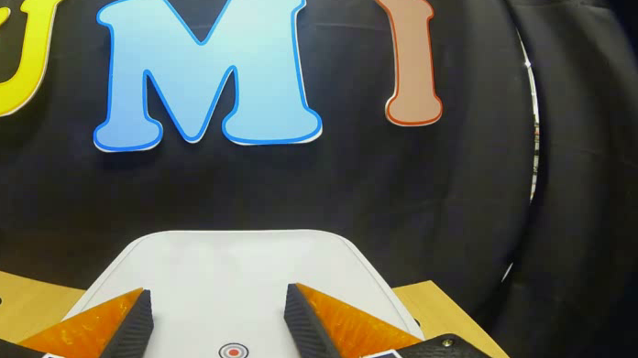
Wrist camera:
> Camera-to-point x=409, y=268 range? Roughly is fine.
It's about 619 mm away.
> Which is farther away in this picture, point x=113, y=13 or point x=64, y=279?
It would be point x=64, y=279.
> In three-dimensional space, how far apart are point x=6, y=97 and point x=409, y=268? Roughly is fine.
Just about 865 mm.
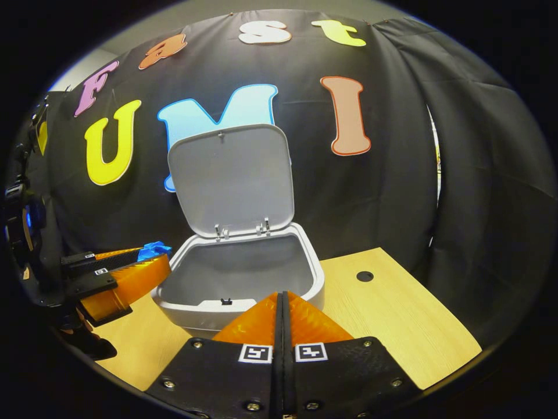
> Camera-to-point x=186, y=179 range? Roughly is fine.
It's about 240 mm away.
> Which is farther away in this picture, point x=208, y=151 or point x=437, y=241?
It would be point x=437, y=241.
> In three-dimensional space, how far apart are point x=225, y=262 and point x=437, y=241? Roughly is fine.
Just about 762 mm.
